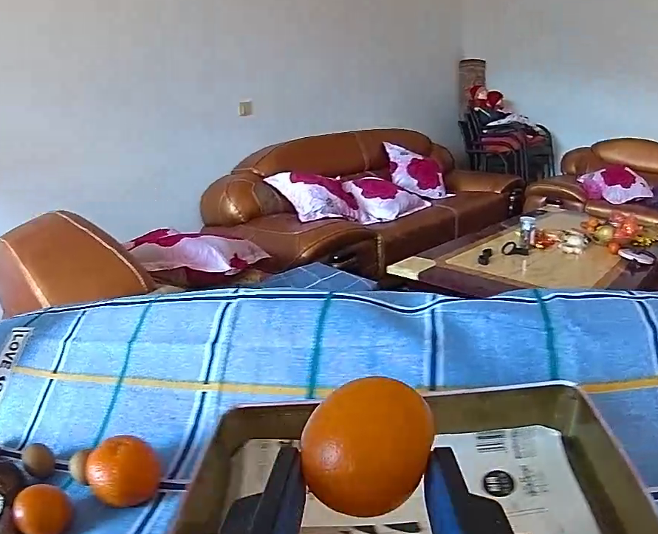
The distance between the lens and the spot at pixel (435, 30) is 3728 mm.
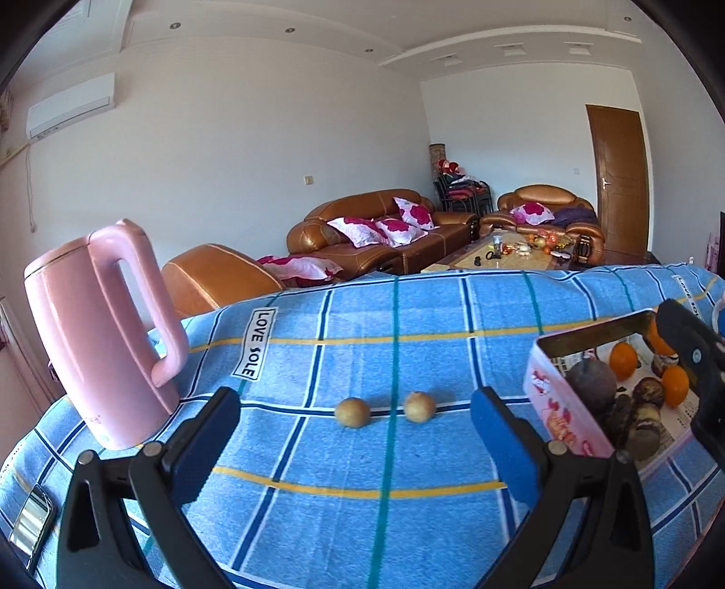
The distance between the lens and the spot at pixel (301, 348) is 287 mm.
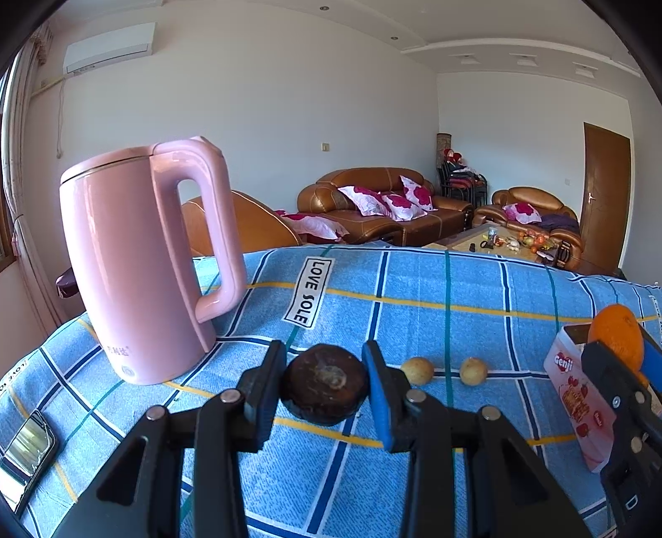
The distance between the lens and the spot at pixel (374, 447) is 143 mm.
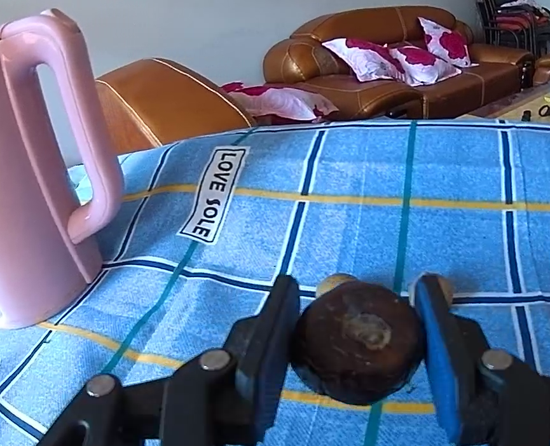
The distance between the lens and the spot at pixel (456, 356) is 74 mm.
